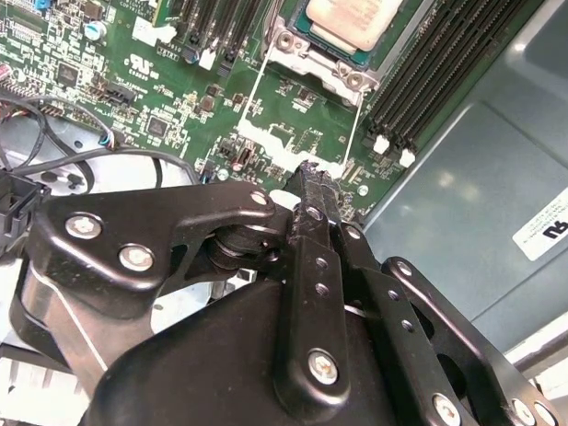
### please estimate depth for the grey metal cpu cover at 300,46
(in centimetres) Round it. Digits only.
20

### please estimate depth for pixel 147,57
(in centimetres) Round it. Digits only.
21

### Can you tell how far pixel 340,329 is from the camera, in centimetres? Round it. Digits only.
7

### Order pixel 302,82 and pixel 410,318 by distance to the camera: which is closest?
pixel 410,318

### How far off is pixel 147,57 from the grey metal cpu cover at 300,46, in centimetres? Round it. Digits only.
9

